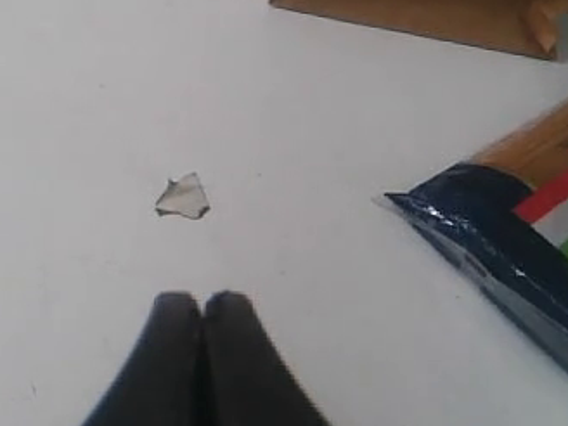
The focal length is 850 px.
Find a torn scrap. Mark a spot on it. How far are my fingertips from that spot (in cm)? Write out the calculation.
Where the fingertips would meet: at (201, 354), depth ≈ 12.0 cm
Torn scrap: at (182, 200), depth ≈ 33.4 cm
Forward = object depth - fingertip depth = 33.4 - 12.0 = 21.4 cm
Right of the fingertips ≈ -0.4 cm
Down from the fingertips ≈ -0.3 cm
Distance = sqrt(forward^2 + right^2 + down^2) = sqrt(21.4^2 + (-0.4)^2 + (-0.3)^2) = 21.4 cm
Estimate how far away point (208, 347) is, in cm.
9.8
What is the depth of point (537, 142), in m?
0.341
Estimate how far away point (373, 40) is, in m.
0.415
